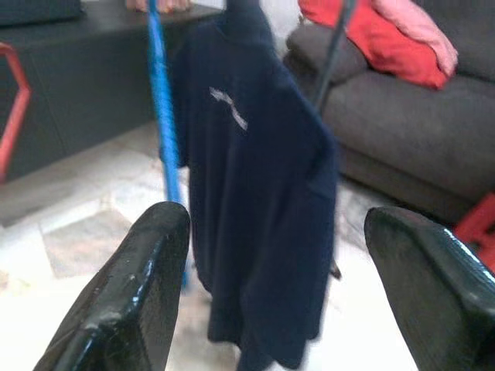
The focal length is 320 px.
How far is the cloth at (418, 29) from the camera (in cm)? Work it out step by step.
Actual size: about 8.7 cm
Endpoints: (411, 37), (430, 17)
Apparent size = sqrt((430 - 411)^2 + (37 - 17)^2) = 28 px
Distance = focal length * actual size / apparent size = 320 * 8.7 / 28 = 99.4 cm
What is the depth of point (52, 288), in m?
0.828
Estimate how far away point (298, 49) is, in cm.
104.2
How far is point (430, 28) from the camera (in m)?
0.993
